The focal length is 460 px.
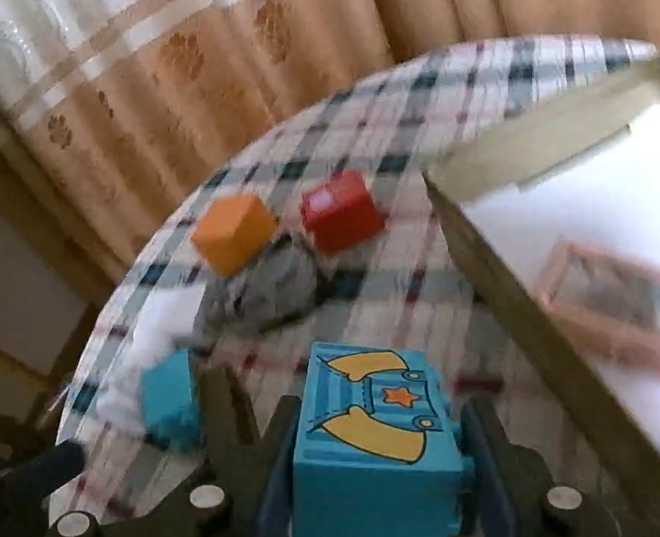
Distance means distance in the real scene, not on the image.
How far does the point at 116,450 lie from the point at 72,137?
2.636ft

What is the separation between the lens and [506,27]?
398 mm

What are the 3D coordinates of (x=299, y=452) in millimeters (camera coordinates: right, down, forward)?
(-7, 40, 94)

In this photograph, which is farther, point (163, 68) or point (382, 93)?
point (163, 68)

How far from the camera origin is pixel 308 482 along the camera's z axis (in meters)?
0.092

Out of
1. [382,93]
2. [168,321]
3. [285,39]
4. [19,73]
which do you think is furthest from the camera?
[19,73]

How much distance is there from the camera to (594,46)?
0.314 m

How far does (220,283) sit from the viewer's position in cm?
30.7

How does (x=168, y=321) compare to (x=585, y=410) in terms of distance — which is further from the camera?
(x=168, y=321)

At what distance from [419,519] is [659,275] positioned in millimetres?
134

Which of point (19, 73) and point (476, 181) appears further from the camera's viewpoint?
point (19, 73)

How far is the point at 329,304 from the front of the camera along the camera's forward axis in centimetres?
25.5

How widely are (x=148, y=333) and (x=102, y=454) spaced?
8.1 cm

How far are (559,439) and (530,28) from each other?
39.6 centimetres

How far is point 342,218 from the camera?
0.265 metres

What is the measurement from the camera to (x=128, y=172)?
0.907 metres

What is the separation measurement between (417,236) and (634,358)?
145mm

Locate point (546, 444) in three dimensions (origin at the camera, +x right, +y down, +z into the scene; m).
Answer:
(0.082, 0.068, 0.154)

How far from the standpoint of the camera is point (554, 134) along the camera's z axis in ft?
0.742

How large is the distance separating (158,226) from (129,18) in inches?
20.85

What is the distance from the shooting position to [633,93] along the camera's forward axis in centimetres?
22.2

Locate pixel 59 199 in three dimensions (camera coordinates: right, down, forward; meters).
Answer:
(-0.672, -0.173, 0.990)

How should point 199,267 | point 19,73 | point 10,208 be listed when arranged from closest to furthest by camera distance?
1. point 199,267
2. point 19,73
3. point 10,208
